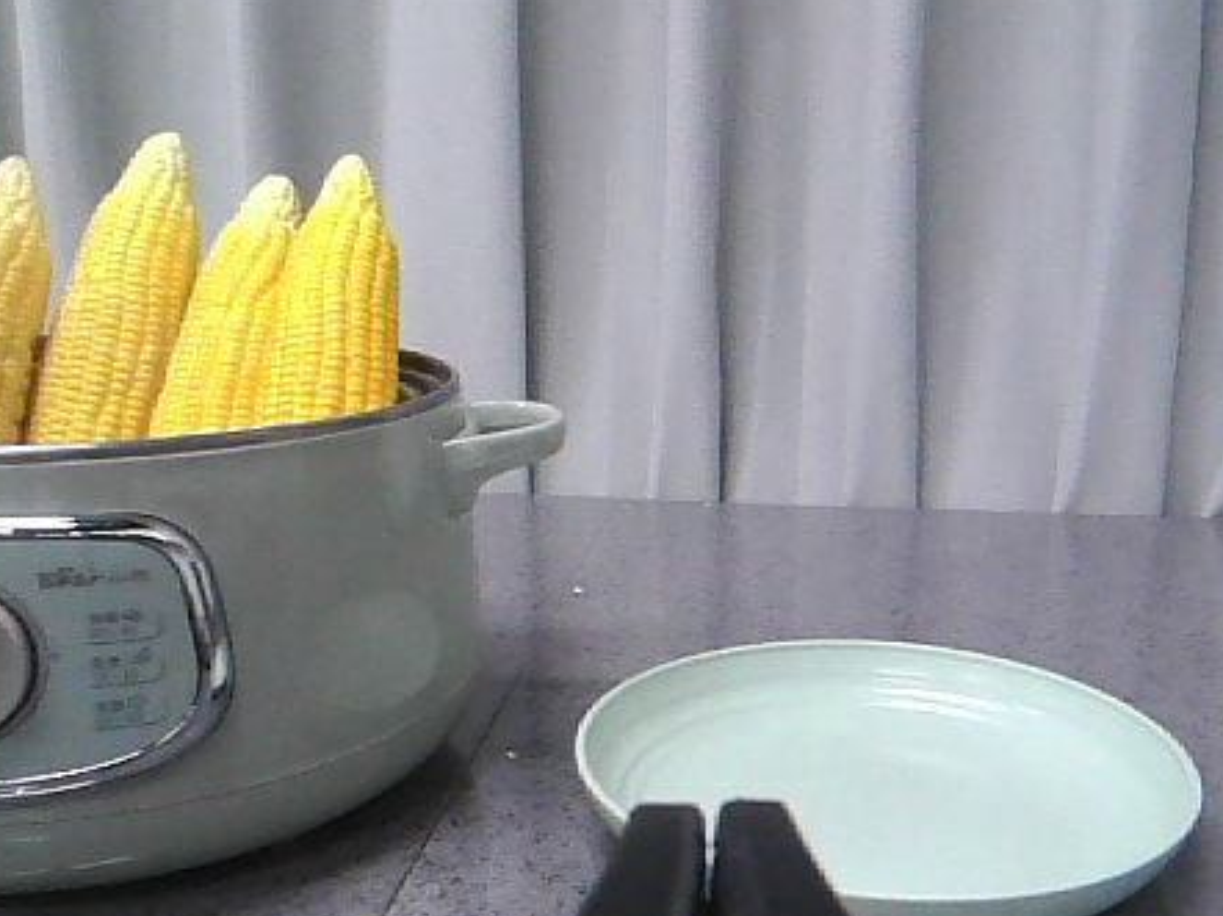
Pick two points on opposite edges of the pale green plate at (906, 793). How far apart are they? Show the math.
Real size ≈ 18.6 cm
Edges: (583, 773), (1196, 812)
Size in the image = √((1196 - 583)² + (812 - 773)²) = 614 px
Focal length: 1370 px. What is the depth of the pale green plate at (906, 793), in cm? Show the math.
Distance from the camera = focal length × real size / size in the image = 1370 × 18.6 / 614 = 41.5 cm
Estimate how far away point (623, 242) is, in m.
0.86
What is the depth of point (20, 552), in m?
0.34
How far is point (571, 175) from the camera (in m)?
0.85
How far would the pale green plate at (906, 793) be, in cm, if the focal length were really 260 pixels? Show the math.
Distance from the camera = focal length × real size / size in the image = 260 × 18.6 / 614 = 7.9 cm
